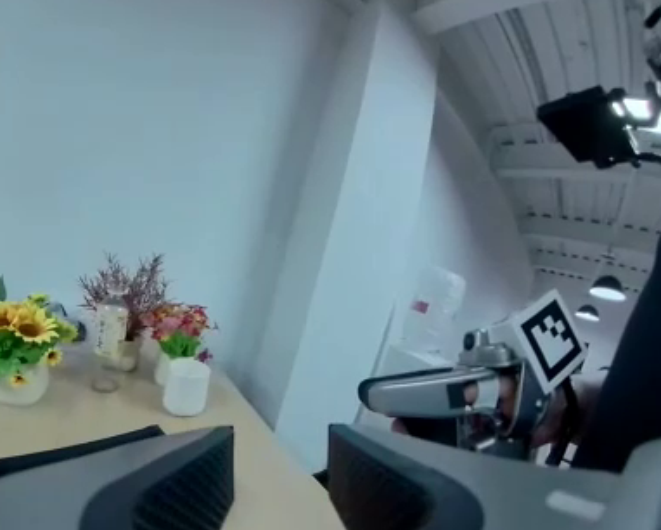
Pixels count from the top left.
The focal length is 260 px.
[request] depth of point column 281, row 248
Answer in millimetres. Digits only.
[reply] 1126
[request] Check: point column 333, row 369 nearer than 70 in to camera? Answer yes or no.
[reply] Yes.
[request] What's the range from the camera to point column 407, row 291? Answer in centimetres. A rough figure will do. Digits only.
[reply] 152
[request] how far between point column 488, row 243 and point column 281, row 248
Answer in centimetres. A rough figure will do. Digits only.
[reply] 245
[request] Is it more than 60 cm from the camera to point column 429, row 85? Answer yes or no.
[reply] Yes.
